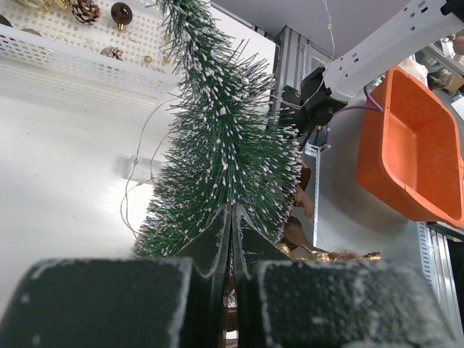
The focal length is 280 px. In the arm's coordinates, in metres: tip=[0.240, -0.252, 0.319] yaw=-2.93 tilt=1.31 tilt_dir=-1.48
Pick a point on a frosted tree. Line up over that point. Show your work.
Frosted tree: at (230, 159)
Spot straight below the gripper: (231, 209)
Gap right in the image ≈ -0.009 m
Gap up in the image ≈ 0.018 m
Image right, in the arm's axes = (cos(yaw), sin(yaw)) = (cos(-2.93), sin(-2.93)) = (-0.978, -0.210)
Image up, in the arm's axes = (-sin(yaw), cos(yaw)) = (0.210, -0.978)
Move = gap right * image right + gap up * image up = -0.009 * (-0.978, -0.210) + 0.018 * (0.210, -0.978) = (0.013, -0.016) m
Target = tip + move = (0.240, -0.252) + (0.013, -0.016) = (0.253, -0.268) m
Distance to move = sqrt(0.013^2 + (-0.016)^2) = 0.021 m
Lined up already (within 0.02 m)? 0.021 >= 0.02, so no
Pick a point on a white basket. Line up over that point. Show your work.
White basket: at (77, 57)
Spot straight below the gripper: (231, 209)
Gap right in the image ≈ -0.130 m
Gap up in the image ≈ 0.259 m
Image right, in the arm's axes = (cos(yaw), sin(yaw)) = (cos(-2.93), sin(-2.93)) = (-0.978, -0.210)
Image up, in the arm's axes = (-sin(yaw), cos(yaw)) = (0.210, -0.978)
Move = gap right * image right + gap up * image up = -0.130 * (-0.978, -0.210) + 0.259 * (0.210, -0.978) = (0.182, -0.226) m
Target = tip + move = (0.240, -0.252) + (0.182, -0.226) = (0.422, -0.478) m
Distance to move = sqrt(0.182^2 + (-0.226)^2) = 0.290 m
Lined up already (within 0.02 m)? 0.290 >= 0.02, so no
